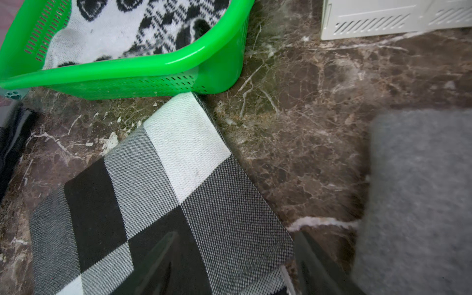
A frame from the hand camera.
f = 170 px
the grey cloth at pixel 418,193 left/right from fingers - 0.13 meters right
